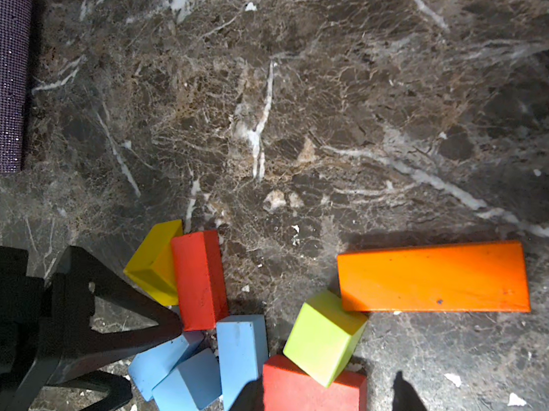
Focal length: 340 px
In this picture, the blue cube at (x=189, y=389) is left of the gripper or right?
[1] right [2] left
2
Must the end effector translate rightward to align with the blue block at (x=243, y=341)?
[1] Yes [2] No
2
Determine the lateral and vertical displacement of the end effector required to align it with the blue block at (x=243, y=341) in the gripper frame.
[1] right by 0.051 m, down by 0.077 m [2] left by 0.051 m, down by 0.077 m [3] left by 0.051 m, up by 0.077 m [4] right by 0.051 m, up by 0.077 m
2
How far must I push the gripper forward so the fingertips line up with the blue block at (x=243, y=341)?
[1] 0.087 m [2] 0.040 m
1
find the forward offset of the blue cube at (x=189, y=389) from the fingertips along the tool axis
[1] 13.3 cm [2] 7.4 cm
2
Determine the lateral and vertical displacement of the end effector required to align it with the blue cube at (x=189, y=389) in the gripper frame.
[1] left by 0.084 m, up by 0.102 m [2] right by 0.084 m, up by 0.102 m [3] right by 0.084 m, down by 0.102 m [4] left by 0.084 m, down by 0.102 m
4
